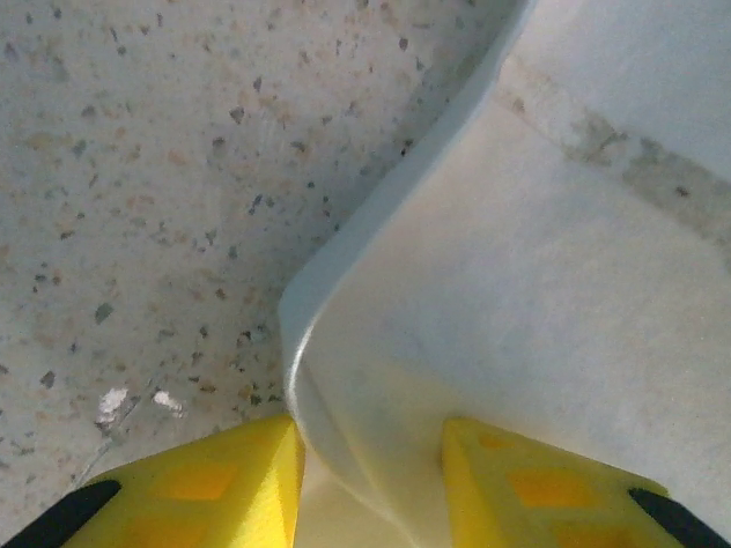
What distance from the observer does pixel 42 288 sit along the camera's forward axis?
0.090 metres

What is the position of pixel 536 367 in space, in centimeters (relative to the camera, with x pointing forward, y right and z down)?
(11.3, 4.3, 2.4)

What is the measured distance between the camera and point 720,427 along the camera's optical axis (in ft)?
0.420

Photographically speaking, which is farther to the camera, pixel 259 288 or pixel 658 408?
pixel 658 408

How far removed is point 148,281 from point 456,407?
77mm

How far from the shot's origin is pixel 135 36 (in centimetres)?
8.3

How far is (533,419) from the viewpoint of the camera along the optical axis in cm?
11.6

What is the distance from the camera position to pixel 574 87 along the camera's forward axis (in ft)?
0.325

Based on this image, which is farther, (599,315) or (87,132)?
(599,315)

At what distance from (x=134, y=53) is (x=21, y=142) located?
27mm

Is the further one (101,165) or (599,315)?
(599,315)

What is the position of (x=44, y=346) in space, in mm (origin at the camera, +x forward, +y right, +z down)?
(92, -66, 15)

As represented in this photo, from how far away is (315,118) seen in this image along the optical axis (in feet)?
0.301

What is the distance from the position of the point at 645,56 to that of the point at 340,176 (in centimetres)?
7.5

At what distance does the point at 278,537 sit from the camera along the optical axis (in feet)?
0.238

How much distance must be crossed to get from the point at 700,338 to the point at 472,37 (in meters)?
0.100

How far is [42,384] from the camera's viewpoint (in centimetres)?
9.4

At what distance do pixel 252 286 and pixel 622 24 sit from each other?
100 mm

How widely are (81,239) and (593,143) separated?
11.2 centimetres

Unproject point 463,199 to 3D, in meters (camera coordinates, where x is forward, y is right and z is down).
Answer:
(0.101, 0.022, -0.017)

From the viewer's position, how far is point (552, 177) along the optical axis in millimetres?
103
